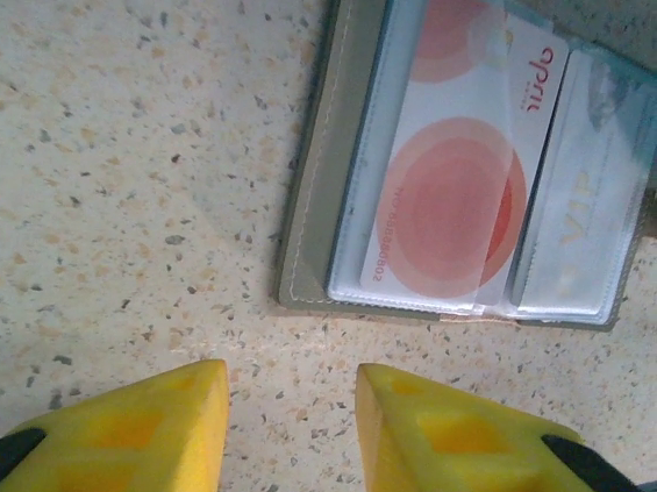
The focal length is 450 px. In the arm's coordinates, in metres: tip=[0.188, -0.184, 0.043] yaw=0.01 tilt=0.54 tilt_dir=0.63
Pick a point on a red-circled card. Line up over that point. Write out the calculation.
Red-circled card: pixel (459, 192)
Going straight down, the gripper lands at: (236, 326)
Error right in the picture ≈ 0.066 m
Error up in the picture ≈ 0.035 m
Picture right, in the arm's axes = (cos(yaw), sin(yaw)) = (cos(0.01), sin(0.01)) = (1.000, 0.010)
Picture up, in the arm's axes = (-sin(yaw), cos(yaw)) = (-0.010, 1.000)
Move = error right × picture right + error up × picture up = 0.066 × (1.000, 0.010) + 0.035 × (-0.010, 1.000) = (0.066, 0.036) m
New position = tip + move = (0.188, -0.184) + (0.066, 0.036) = (0.254, -0.148) m
Distance to move = √(0.066² + 0.036²) = 0.075 m
Lined up before the move (within 0.02 m)? 0.075 ≥ 0.02, so no
